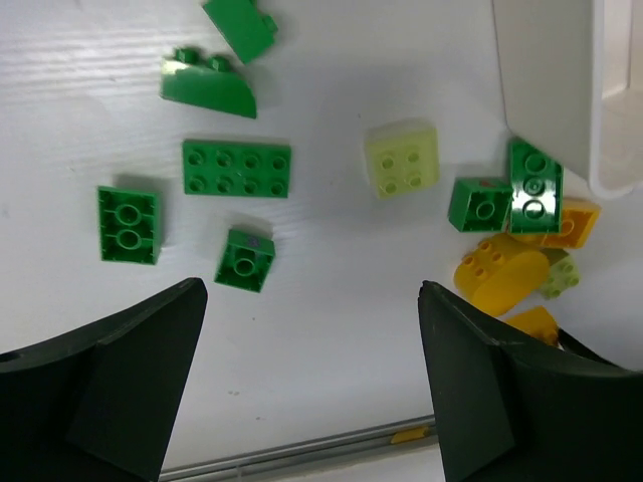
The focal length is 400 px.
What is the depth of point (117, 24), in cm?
19.9
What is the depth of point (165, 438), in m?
0.117
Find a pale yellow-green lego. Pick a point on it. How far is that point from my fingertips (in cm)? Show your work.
Where the fingertips would meet: at (305, 288), depth ≈ 14.9 cm
Pale yellow-green lego: at (403, 161), depth ≈ 23.8 cm
Forward = object depth − fingertip depth = 23.8 − 14.9 = 8.9 cm
Right of the fingertips ≈ 5.5 cm
Down from the fingertips ≈ -6.7 cm
Total distance = √(forward² + right² + down²) = √(8.9² + 5.5² + (-6.7)²) = 12.4 cm
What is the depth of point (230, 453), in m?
0.372
